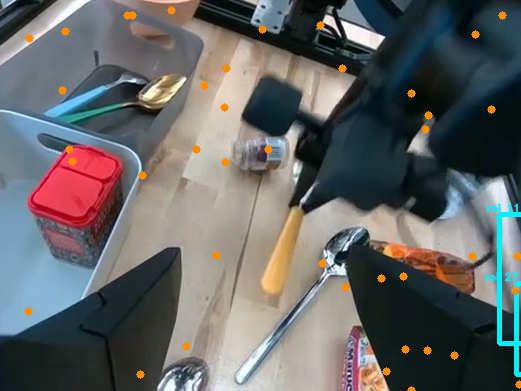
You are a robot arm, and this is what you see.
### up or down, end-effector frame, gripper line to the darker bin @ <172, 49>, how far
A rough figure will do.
8 centimeters up

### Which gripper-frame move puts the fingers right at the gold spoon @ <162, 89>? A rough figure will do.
10 centimeters to the left, 3 centimeters up and 35 centimeters forward

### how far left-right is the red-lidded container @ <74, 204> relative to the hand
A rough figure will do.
12 centimeters to the left

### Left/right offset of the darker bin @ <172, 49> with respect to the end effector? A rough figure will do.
9 centimeters to the left

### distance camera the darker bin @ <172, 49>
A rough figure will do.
43 centimeters

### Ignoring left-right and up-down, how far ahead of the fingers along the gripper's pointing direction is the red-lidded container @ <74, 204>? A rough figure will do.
13 centimeters

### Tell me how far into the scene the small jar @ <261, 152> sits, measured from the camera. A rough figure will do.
39 centimeters

